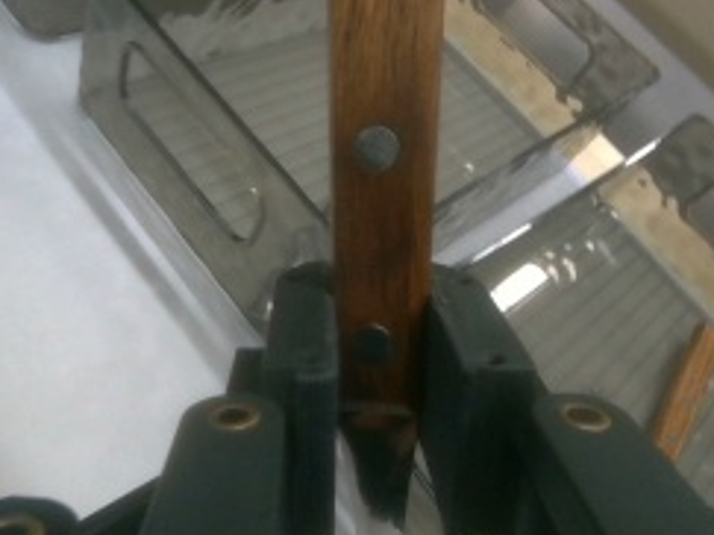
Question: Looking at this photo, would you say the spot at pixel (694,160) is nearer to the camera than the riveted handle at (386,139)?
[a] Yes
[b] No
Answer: [b] No

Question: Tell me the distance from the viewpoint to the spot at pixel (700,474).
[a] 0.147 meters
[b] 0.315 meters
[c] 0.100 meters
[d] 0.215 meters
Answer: [b] 0.315 meters

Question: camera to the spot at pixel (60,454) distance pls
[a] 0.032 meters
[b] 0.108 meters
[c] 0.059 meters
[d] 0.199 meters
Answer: [d] 0.199 meters

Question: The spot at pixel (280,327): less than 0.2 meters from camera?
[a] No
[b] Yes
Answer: [b] Yes

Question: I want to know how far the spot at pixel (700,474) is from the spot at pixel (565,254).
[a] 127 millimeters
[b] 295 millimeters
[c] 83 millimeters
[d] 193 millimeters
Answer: [a] 127 millimeters

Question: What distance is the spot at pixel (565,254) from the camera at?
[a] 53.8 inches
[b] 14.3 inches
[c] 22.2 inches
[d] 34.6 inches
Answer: [b] 14.3 inches

